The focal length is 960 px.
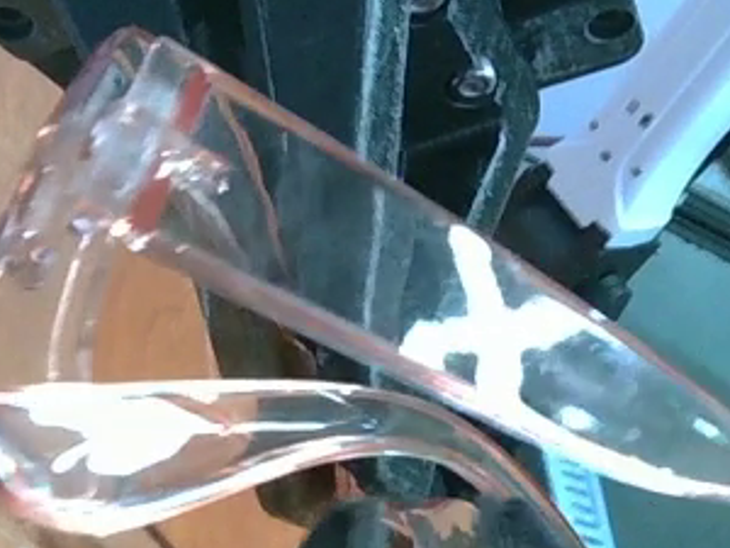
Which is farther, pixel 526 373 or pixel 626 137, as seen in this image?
pixel 626 137

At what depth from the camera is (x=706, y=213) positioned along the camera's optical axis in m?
1.02

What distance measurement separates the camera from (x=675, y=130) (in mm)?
449

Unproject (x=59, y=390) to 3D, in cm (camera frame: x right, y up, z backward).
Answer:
(-2.1, -0.8, -6.8)

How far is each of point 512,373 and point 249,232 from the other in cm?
2.8

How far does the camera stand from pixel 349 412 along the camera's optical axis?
8.9cm

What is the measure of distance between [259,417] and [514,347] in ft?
0.08

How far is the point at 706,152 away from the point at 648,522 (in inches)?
10.23

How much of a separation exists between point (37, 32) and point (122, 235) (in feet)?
0.29

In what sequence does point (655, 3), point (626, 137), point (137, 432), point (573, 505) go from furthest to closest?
1. point (655, 3)
2. point (573, 505)
3. point (626, 137)
4. point (137, 432)

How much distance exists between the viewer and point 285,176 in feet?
0.26

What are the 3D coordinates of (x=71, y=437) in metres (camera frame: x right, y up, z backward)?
(-0.020, -0.011, -0.068)

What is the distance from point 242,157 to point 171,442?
0.02m

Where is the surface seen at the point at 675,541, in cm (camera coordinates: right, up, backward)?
(19.7, -17.0, -60.5)

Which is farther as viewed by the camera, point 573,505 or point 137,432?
point 573,505

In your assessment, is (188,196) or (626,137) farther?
(626,137)

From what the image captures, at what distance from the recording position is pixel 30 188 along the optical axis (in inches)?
2.87

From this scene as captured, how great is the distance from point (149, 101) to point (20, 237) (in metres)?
0.01

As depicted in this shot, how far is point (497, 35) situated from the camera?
141 mm

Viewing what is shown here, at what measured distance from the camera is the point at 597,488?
60.1cm

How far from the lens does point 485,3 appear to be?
13.7 centimetres

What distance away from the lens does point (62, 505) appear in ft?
0.22

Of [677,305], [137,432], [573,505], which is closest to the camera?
[137,432]
